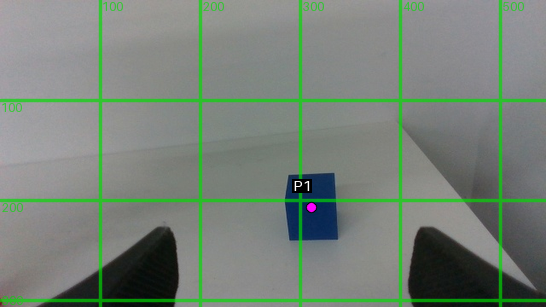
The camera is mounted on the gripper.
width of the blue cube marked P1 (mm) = 48
